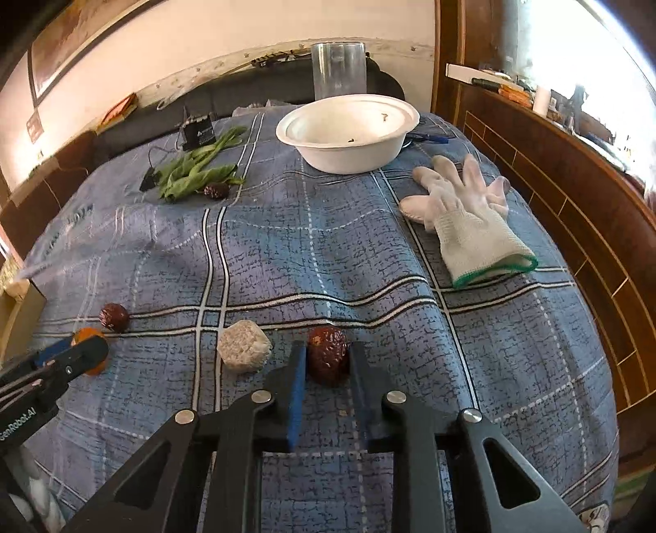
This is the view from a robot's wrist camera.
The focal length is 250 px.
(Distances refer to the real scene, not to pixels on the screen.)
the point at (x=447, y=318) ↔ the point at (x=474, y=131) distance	82.0 centimetres.
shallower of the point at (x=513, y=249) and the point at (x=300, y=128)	The point at (x=513, y=249).
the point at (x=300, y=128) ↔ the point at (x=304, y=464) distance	29.9 centimetres.
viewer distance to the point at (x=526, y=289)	13.0 centimetres.
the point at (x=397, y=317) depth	12.7 centimetres.
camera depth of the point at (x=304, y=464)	9.3 centimetres.
